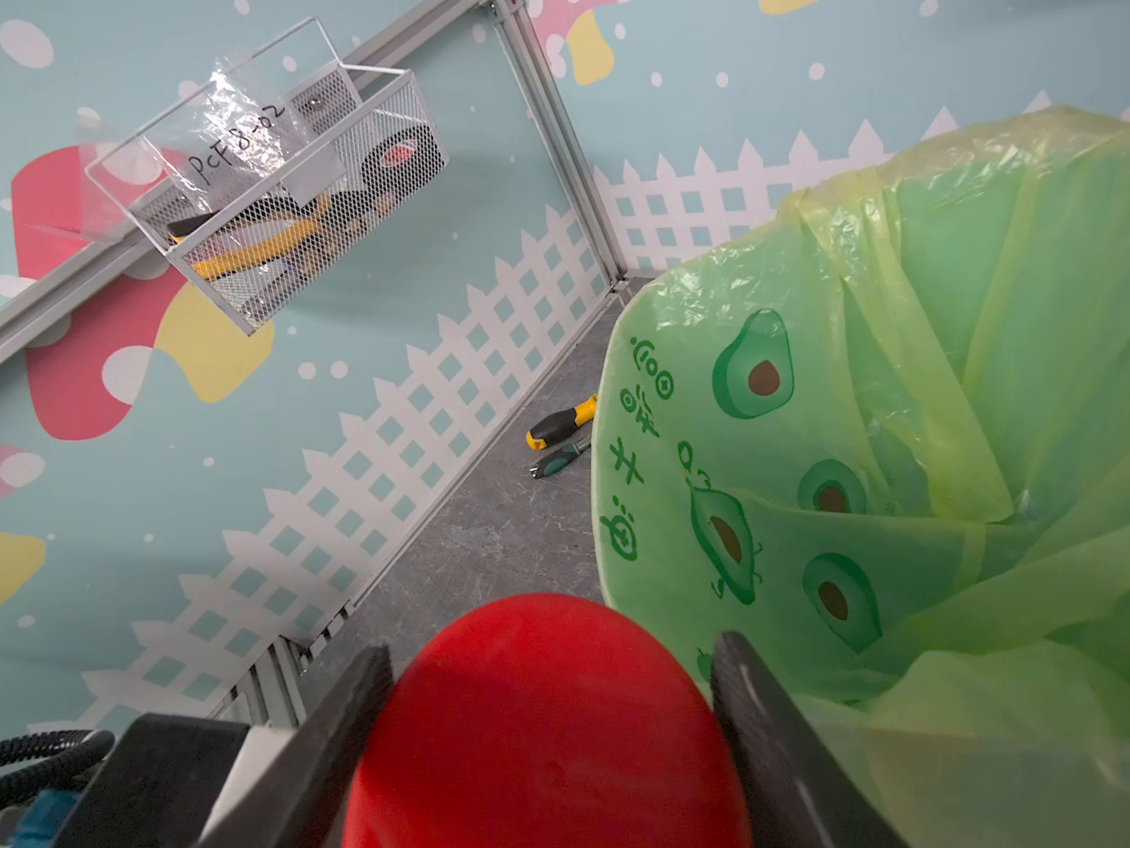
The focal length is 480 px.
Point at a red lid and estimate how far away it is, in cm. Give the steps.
Position in the image: (547, 742)
Endpoints: (377, 724), (717, 724)
Apparent size = 717 - 377 = 340 px
Actual size: about 5.9 cm
Distance from the camera = focal length * actual size / apparent size = 480 * 5.9 / 340 = 8.3 cm
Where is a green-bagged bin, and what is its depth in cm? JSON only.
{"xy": [913, 428], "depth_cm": 27.4}
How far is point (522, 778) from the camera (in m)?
0.076
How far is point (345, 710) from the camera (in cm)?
7.7
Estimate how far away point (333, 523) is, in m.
0.645
